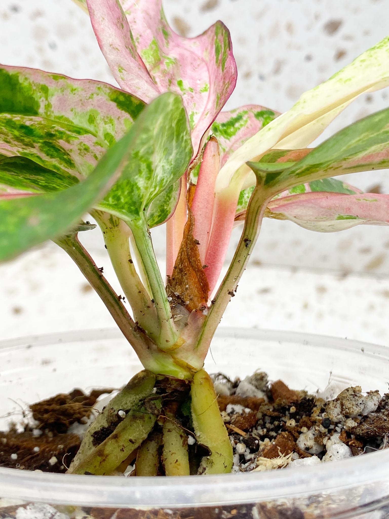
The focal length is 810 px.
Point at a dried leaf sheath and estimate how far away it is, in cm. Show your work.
Location: (188, 269)
Edge pixels: (188, 310), (191, 185)
Apparent span = √((191 - 188)² + (310 - 185)²) = 125 px
Physical span ≈ 3.2 cm
Depth = focal length · physical span / apparent span = 810 · 3.2 / 125 = 20.7 cm
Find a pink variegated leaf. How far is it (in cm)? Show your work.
Location: (239, 126)
Edge pixels: (219, 142), (267, 108)
Apparent span = √((267 - 219)² + (142 - 108)²) = 59 px
Physical span ≈ 1.8 cm
Depth = focal length · physical span / apparent span = 810 · 1.8 / 59 = 24.7 cm
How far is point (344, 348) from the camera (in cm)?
28.6
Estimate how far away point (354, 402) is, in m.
0.224
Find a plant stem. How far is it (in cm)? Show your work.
Location: (235, 266)
Edge pixels: (201, 353), (262, 182)
Apparent span = √((262 - 201)² + (353 - 182)²) = 182 px
Physical span ≈ 4.5 cm
Depth = focal length · physical span / apparent span = 810 · 4.5 / 182 = 20.0 cm
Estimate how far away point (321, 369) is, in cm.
28.6
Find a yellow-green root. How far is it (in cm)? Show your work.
Location: (210, 426)
Edge pixels: (197, 371), (219, 473)
Apparent span = √((219 - 197)² + (473 - 371)²) = 104 px
Physical span ≈ 2.5 cm
Depth = focal length · physical span / apparent span = 810 · 2.5 / 104 = 19.5 cm
